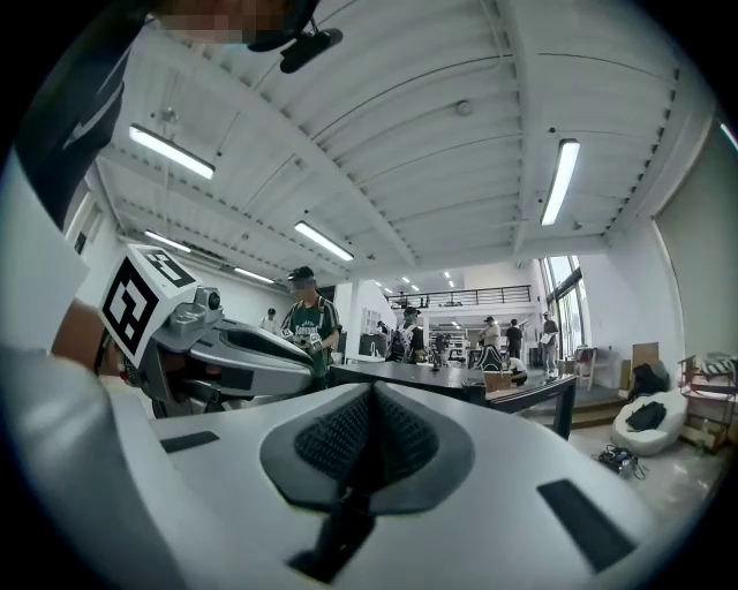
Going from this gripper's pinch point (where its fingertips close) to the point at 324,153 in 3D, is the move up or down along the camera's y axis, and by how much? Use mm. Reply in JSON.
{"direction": "up", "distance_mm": 1594}

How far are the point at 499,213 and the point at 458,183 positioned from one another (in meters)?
0.891

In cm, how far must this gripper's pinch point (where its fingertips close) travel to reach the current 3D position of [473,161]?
229.4

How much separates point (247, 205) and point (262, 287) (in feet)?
10.035

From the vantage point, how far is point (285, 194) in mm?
2130

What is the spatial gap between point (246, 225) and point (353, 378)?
351.0 centimetres

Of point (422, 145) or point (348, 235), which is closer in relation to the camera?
point (422, 145)

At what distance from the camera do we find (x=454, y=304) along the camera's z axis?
14.810 ft

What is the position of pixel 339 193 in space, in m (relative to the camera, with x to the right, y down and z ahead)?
(-0.427, -1.392, 2.123)

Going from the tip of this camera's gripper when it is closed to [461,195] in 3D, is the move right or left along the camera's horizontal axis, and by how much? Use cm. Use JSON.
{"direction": "right", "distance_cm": 117.4}

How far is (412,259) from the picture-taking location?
11.258 ft

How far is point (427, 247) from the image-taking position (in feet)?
10.569

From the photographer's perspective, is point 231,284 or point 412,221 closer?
point 412,221

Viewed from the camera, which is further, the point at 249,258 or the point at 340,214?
the point at 249,258

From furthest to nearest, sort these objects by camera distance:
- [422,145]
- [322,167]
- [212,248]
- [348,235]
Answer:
1. [212,248]
2. [348,235]
3. [322,167]
4. [422,145]

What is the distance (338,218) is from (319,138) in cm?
131.4

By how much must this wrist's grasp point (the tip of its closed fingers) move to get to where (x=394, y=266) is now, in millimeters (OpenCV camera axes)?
(533, -717, 3733)

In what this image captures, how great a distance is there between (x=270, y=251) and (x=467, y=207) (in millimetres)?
4180

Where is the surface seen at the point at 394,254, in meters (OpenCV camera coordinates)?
(0.496, -0.894, 3.597)

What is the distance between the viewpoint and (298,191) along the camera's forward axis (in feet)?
6.893

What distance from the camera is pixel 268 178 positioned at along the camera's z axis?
1837mm

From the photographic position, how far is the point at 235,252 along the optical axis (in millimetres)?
3817

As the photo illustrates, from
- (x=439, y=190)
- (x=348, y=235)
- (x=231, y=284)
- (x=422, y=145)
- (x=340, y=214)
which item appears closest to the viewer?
(x=422, y=145)

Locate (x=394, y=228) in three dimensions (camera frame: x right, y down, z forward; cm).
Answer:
(39.3, -113.2, 278.5)

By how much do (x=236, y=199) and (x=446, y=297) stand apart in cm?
515.5

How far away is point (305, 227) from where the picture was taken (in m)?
2.358

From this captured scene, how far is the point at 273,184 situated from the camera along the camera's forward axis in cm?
195.9
